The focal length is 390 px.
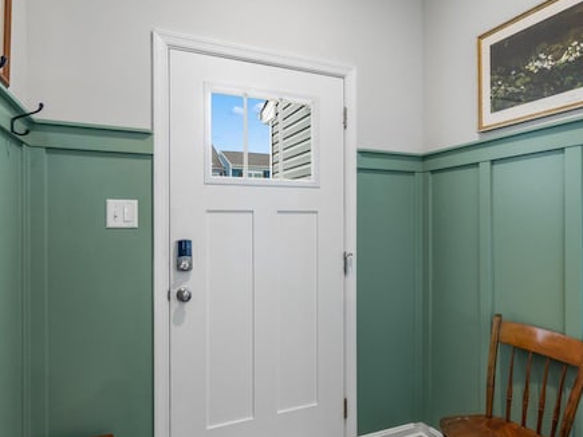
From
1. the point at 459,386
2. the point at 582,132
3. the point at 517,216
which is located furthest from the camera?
the point at 459,386

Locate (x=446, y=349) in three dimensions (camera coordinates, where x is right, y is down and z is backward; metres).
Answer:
(0.84, 0.70, -2.10)

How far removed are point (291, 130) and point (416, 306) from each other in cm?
123

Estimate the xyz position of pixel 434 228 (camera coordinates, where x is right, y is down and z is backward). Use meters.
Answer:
(0.81, 0.05, -2.17)

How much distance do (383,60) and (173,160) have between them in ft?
4.26

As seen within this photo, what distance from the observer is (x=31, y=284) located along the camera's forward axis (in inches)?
59.8

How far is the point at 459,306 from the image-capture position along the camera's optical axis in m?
2.02

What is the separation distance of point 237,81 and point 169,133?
416 mm

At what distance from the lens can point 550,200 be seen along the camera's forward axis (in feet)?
5.13

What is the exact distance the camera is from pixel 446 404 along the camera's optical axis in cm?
210

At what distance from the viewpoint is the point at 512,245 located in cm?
173

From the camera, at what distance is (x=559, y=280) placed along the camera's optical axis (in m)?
1.54

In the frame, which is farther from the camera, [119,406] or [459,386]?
[459,386]

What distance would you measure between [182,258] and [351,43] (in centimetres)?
143

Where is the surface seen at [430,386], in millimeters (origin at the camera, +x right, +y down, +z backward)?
(787, 942, -2203)

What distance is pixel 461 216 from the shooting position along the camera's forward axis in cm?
199

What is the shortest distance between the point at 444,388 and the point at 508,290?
2.32ft

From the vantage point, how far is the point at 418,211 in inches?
87.8

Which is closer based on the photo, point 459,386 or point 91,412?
point 91,412

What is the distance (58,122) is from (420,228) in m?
1.86

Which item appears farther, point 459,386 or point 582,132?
point 459,386

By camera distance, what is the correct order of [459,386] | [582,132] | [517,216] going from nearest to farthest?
[582,132] < [517,216] < [459,386]

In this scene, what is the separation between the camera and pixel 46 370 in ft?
5.11
